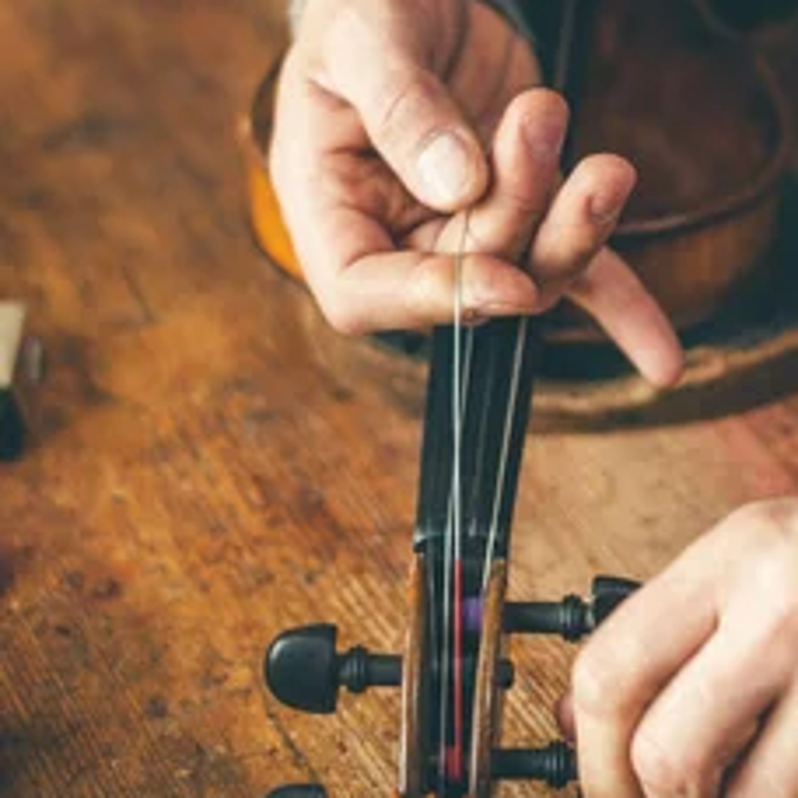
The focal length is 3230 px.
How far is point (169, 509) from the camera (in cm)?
82.9
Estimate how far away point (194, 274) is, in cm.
91.3
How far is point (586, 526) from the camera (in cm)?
82.7
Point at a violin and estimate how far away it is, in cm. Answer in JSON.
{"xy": [481, 379], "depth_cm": 80.1}
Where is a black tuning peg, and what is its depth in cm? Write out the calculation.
Pixel: (323, 670)
Edges: (264, 670), (400, 670)
Size in the image = 400 - 264 = 136 px
True size ≈ 3.1 cm
Distance from the camera = focal length × true size / size in the image = 3230 × 3.1 / 136 = 73.6 cm
